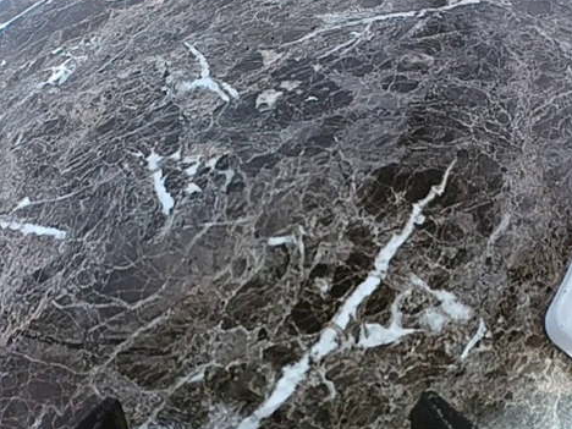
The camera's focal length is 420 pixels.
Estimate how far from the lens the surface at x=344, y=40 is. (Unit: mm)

232

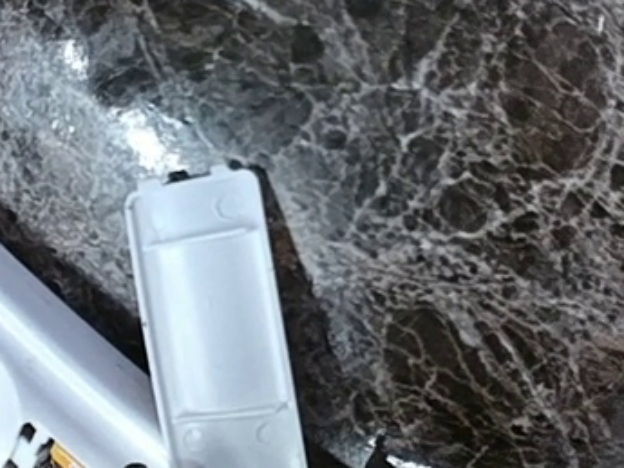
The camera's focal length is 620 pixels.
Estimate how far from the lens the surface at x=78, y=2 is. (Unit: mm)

105

